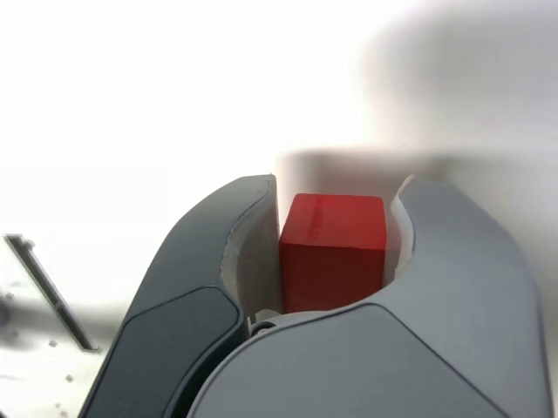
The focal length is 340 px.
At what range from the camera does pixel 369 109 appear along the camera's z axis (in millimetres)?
161

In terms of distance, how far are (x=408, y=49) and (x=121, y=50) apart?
0.14m

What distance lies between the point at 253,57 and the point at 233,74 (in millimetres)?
14

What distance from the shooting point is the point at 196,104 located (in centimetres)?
18.3

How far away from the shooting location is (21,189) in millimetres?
254

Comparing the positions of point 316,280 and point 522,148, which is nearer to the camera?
point 316,280

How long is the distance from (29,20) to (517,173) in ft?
0.86

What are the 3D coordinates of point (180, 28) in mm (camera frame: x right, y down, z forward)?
(-47, -88, 165)

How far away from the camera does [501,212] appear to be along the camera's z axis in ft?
0.56

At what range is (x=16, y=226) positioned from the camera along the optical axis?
280 mm

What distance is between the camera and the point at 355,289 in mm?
128

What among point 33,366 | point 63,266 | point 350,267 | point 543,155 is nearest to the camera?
point 350,267

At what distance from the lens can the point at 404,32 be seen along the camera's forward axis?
142 mm

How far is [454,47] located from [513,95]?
3.3 centimetres

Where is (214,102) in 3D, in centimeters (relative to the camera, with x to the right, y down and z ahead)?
(-3.2, -5.7, 18.0)

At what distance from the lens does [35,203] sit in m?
0.26

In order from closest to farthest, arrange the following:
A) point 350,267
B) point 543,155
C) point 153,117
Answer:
point 350,267
point 543,155
point 153,117

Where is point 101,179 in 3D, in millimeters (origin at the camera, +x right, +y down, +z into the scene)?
(-118, -20, 228)

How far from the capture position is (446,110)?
15.2 centimetres

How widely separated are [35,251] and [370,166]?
0.937ft

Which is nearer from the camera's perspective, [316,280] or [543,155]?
[316,280]

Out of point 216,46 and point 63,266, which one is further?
point 63,266
